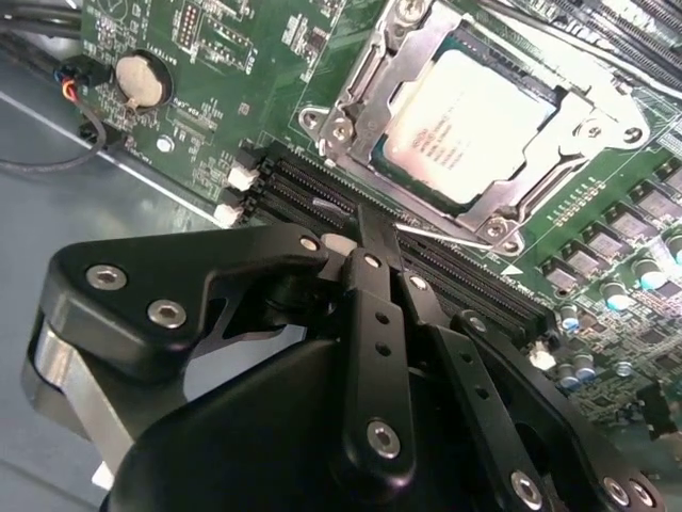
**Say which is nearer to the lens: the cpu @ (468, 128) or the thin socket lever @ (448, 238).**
Should be the cpu.

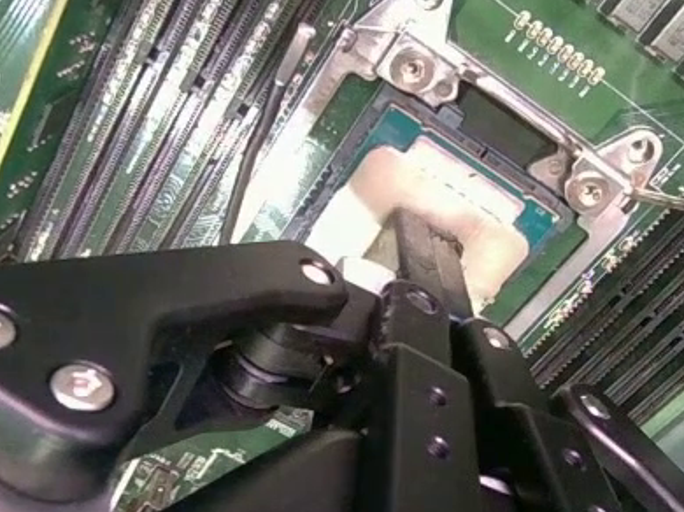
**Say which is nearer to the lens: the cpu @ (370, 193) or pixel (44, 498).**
Should be pixel (44, 498).

